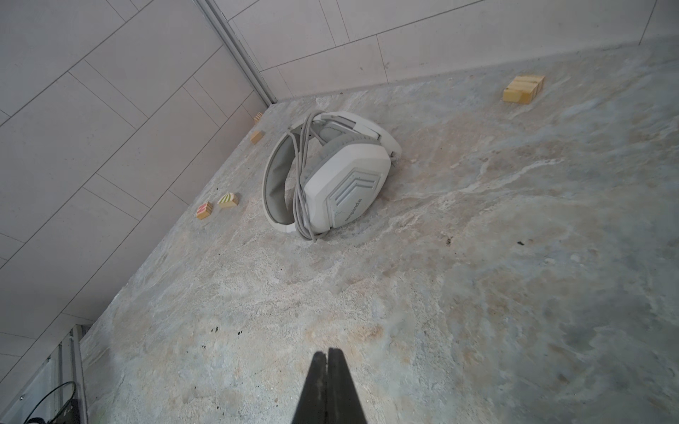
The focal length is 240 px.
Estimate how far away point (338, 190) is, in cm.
25.4
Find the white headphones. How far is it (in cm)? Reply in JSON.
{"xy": [340, 180], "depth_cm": 24.7}
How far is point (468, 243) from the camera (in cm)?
23.9
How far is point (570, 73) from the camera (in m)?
0.285
